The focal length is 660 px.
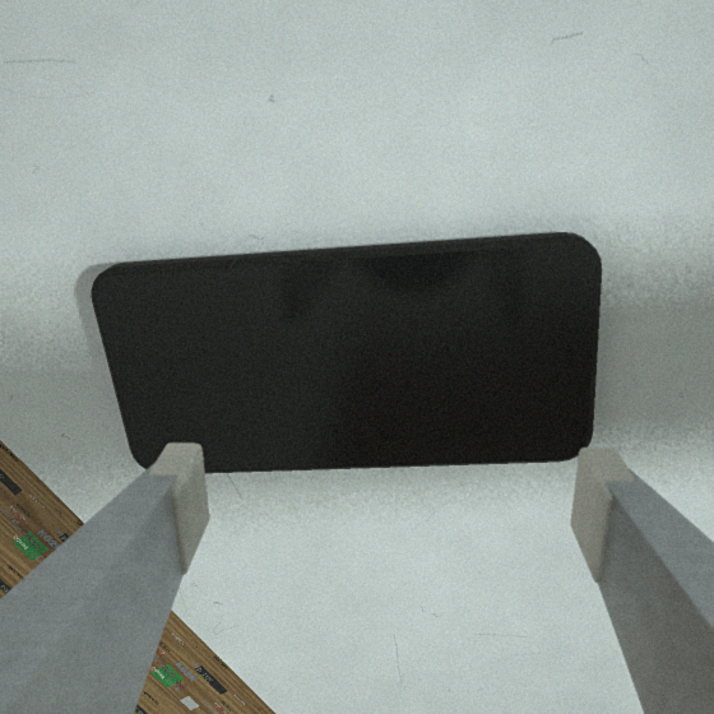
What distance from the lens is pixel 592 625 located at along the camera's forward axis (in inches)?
9.45

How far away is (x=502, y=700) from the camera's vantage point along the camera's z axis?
0.848ft

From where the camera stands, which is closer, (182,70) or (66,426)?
(182,70)

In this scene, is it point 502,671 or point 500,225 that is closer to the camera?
point 500,225

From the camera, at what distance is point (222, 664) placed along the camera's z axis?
1266 mm

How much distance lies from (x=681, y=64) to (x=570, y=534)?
0.147 m

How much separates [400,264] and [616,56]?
0.248 feet

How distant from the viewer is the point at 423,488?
223 millimetres

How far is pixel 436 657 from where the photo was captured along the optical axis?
9.93 inches

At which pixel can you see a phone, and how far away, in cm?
(358, 353), 19.6 cm

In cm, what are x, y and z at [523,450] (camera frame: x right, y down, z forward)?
(5.2, 2.9, 20.5)

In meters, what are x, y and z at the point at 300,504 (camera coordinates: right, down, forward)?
(-0.020, 0.051, 0.229)

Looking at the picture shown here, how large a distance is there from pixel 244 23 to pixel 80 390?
0.411 ft

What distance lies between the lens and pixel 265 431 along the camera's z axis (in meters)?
0.210

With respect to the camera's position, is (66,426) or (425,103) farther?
(66,426)

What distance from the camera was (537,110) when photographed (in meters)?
0.174

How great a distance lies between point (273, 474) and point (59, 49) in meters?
0.142

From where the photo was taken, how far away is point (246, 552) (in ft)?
0.787
